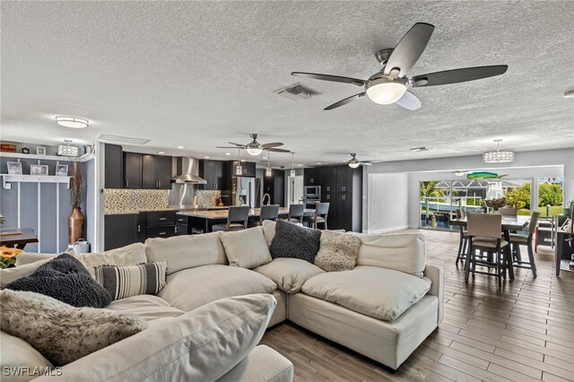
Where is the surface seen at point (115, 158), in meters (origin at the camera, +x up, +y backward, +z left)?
(0.68, -5.75, 3.57)

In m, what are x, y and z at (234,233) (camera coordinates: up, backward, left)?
(-0.48, -3.10, 0.59)

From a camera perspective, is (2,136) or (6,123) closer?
(6,123)

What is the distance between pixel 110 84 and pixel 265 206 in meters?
3.32

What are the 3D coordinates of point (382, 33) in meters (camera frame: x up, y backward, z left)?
(0.95, -1.66, -0.57)

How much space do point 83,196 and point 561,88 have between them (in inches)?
314

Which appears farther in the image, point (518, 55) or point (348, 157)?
point (348, 157)

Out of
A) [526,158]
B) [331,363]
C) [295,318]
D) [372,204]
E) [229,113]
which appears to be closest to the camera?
[331,363]

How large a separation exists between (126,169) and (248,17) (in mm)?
6484

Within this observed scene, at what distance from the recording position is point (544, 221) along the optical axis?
735 cm

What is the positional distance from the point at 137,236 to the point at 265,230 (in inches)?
173

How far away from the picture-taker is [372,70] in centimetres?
215

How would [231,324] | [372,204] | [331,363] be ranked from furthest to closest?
1. [372,204]
2. [331,363]
3. [231,324]

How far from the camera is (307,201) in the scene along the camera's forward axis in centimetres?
987

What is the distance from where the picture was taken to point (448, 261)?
17.6ft

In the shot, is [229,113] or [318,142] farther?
[318,142]

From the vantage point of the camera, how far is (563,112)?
3211 millimetres

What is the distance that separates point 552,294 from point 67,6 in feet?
18.2

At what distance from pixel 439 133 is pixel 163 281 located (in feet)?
14.3

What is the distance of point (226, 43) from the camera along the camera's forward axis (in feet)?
5.81

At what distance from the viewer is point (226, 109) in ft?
10.6

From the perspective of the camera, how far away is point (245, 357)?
1.06 m

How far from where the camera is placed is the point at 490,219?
4.04 m
